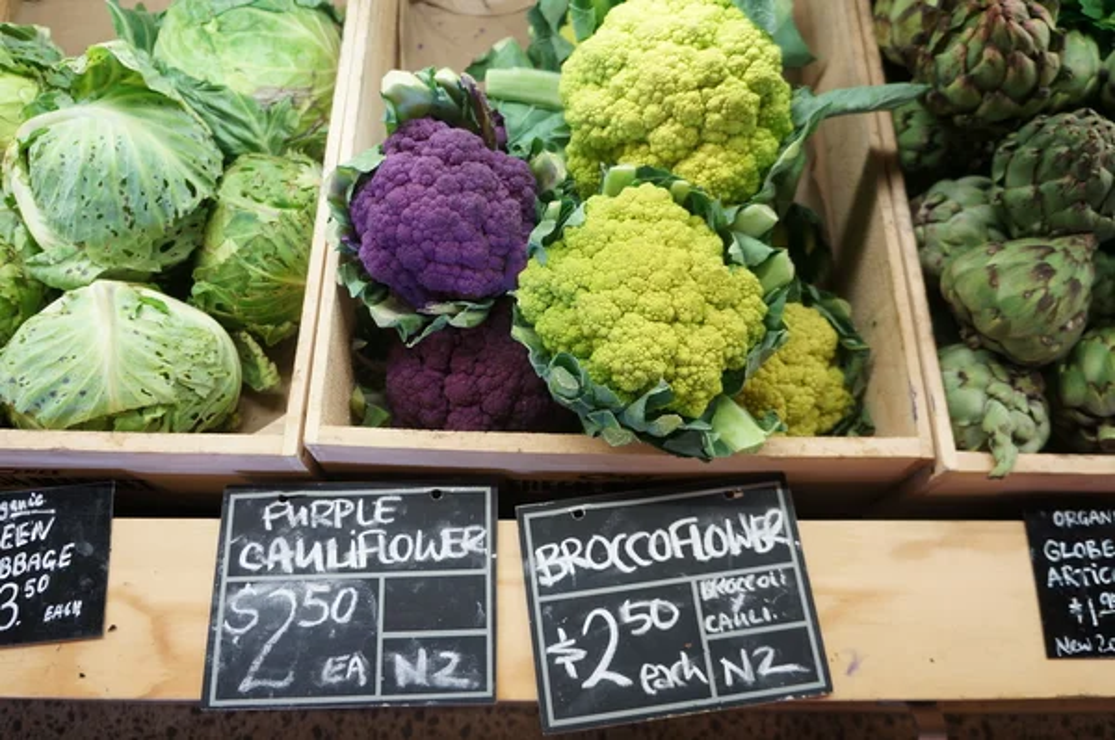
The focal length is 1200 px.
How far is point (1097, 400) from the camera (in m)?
0.848
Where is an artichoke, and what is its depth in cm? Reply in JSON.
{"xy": [1023, 296], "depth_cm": 83.0}
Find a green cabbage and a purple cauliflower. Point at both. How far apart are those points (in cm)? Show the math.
Green cabbage: pixel (259, 246), depth ≈ 87.2 cm
Purple cauliflower: pixel (471, 382), depth ≈ 84.4 cm
Offset across the image ≈ 18.5 cm
Depth offset = 87.2 - 84.4 = 2.8 cm
Distance = √(offset across the image² + depth offset²) = √(18.5² + 2.8²) = 18.7 cm
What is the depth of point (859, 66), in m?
0.973
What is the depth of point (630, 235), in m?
0.797
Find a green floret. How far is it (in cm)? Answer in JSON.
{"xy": [645, 300], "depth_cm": 77.9}
